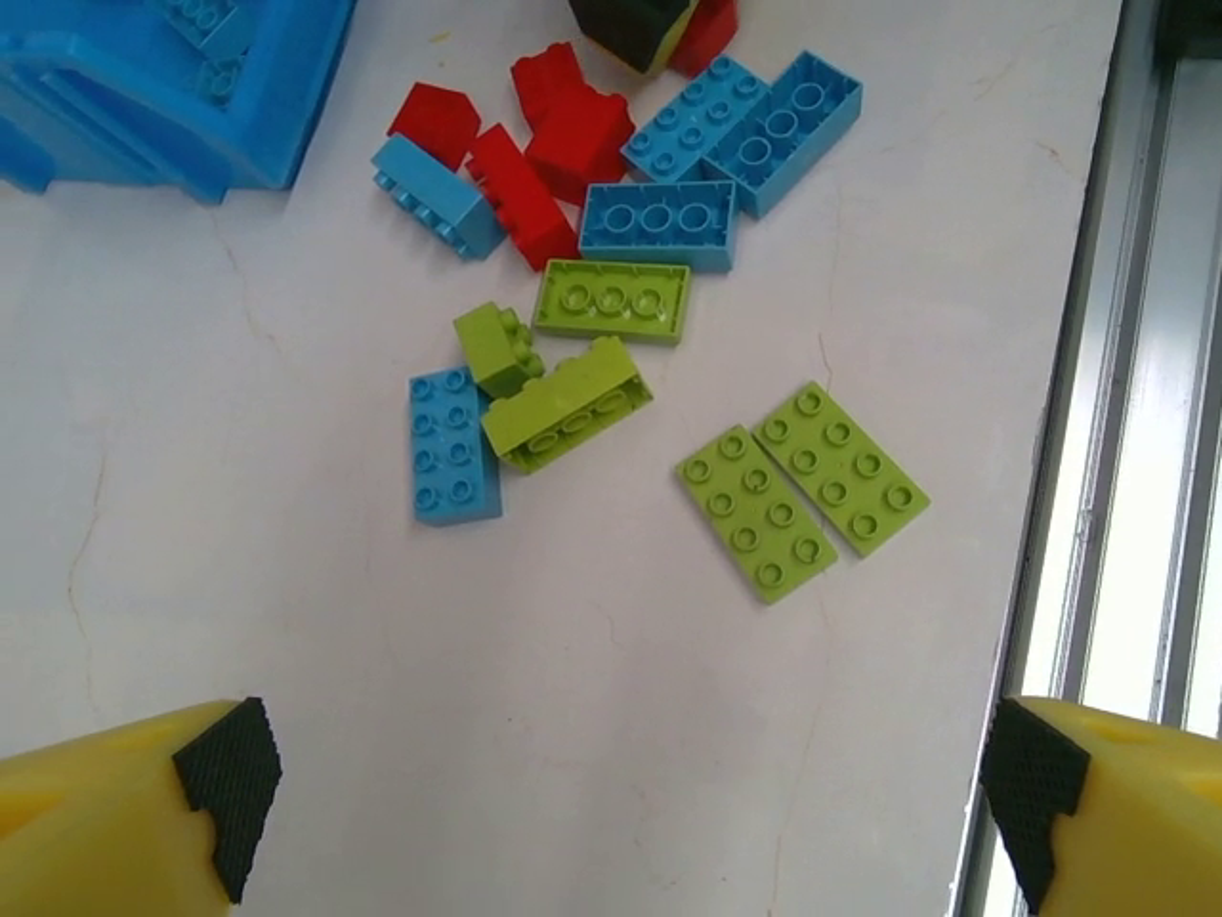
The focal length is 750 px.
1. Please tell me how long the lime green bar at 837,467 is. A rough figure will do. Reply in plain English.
Around 6 centimetres, longest side.
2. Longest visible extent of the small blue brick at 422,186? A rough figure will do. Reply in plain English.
Probably 7 centimetres.
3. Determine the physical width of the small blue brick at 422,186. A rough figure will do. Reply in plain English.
3 centimetres or so.
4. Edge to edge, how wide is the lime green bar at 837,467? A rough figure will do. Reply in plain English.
Looks like 3 centimetres.
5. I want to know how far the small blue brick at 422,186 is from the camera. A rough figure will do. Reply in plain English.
Approximately 34 centimetres.
